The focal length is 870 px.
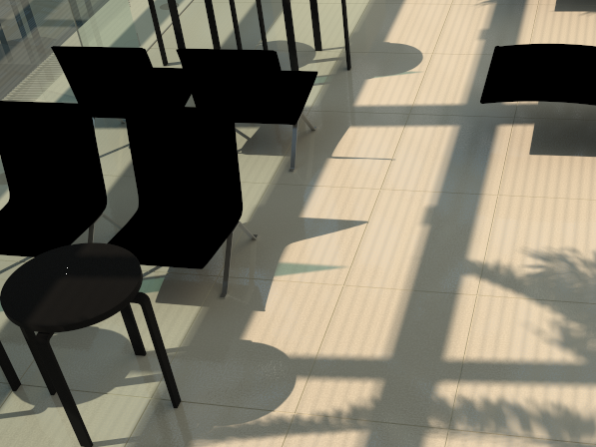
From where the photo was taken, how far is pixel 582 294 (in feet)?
16.7

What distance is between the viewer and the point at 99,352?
203 inches

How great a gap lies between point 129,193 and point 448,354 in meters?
2.95

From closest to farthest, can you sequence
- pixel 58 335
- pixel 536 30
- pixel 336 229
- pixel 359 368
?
pixel 359 368 < pixel 58 335 < pixel 336 229 < pixel 536 30

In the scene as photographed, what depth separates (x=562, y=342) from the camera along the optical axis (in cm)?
474

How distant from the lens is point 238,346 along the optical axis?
5045 mm

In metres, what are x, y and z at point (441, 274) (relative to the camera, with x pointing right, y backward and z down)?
(0.88, -5.40, 0.30)

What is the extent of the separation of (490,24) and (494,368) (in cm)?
474

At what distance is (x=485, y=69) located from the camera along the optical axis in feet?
25.5

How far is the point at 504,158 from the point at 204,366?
2863mm

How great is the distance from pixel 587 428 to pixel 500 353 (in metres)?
0.71

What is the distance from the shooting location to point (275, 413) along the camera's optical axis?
14.9 feet

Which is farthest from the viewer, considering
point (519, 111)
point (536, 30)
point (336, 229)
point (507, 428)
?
point (536, 30)

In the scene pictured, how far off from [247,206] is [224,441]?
7.51 ft

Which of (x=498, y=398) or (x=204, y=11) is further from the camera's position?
(x=204, y=11)

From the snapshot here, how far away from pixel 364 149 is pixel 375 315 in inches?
79.4

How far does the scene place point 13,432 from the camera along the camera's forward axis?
4.65 meters

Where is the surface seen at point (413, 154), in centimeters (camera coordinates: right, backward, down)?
(86, -670, -50)

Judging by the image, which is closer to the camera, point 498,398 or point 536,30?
point 498,398

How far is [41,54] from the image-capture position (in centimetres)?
720

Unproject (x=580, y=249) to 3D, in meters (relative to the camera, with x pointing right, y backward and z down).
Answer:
(1.76, -5.45, 0.15)

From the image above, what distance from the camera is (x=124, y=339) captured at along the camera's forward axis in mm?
5224
